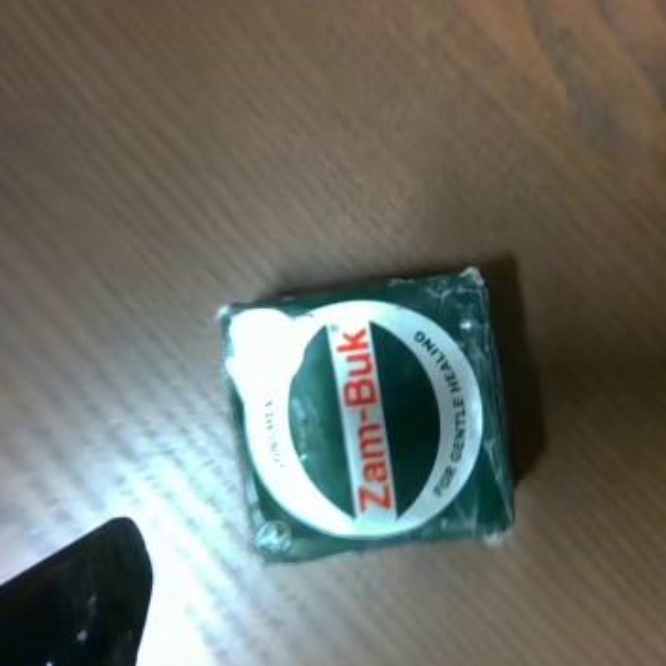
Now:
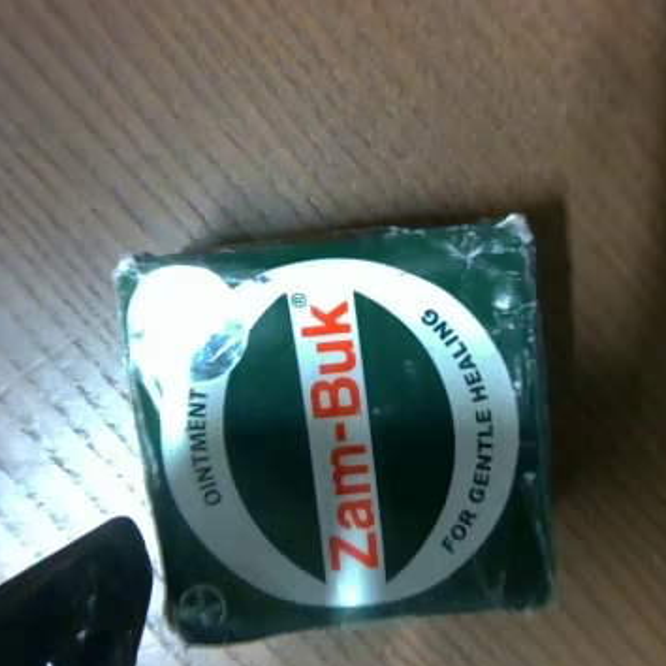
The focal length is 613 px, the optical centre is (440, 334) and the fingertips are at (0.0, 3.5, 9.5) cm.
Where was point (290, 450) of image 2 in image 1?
[330, 428]
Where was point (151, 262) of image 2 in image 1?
[240, 307]
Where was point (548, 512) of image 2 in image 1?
[506, 466]
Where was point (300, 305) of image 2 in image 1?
[335, 331]
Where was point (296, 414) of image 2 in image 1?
[334, 404]
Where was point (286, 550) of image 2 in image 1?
[330, 496]
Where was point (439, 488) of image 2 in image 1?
[430, 452]
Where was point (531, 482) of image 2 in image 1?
[492, 446]
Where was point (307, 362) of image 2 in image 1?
[340, 369]
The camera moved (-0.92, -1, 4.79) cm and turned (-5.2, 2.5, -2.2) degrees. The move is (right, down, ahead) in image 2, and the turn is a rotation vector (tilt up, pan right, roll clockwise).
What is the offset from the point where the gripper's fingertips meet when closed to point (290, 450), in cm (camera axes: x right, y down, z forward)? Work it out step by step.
In image 1: (330, 428)
Lens distortion: small
Without the rotation = (330, 428) rotated by (5.2, -2.5, 2.2) degrees = (301, 367)
Disparity in y = 367 - 450 = -83 px
Pixels from centre = 367 - 334 = 33 px
Depth = (focal length * move down - pixels from centre * move ahead) / disparity = (613 * (-1) - 33 * 4.79) / (-83) = (-613 - 158.07) / (-83) = -771.07 / (-83) = 9.3 cm
Right of the camera = (x - centre x) * depth / focal length = (290 - 440) * 9.3 / 613 = -2.3 cm
Down from the camera = (y - centre y) * depth / focal length = (450 - 334) * 9.3 / 613 = 1.8 cm
From the fingertips = (right, down, depth) - fingertips = (-2.3, 1.8, 9.3) - (0.0, 3.5, 9.5) = (-2.3, -1.7, -0.2) cm
Between the fingers? maybe
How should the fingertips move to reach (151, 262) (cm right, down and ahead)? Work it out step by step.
In image 1: (240, 307)
Lens distortion: small
Without the rotation = (240, 307) rotated by (5.2, -2.5, 2.2) degrees = (210, 242)
Disparity in x = 210 - 151 = 59 px
Pixels from centre = 210 - 440 = -230 px
Depth = (focal length * move right - pixels from centre * move ahead) / disparity = (613 * (-0.92) - (-230) * 4.79) / 59 = (-563.96 - (-1101.7)) / 59 = 537.74 / 59 = 9.1 cm
Right of the camera = (x - centre x) * depth / focal length = (151 - 440) * 9.1 / 613 = -4.3 cm
Down from the camera = (y - centre y) * depth / focal length = (262 - 334) * 9.1 / 613 = -1.1 cm
From the fingertips = (right, down, depth) - fingertips = (-4.3, -1.1, 9.1) - (0.0, 3.5, 9.5) = (-4.3, -4.6, -0.4) cm
Between the fingers? no
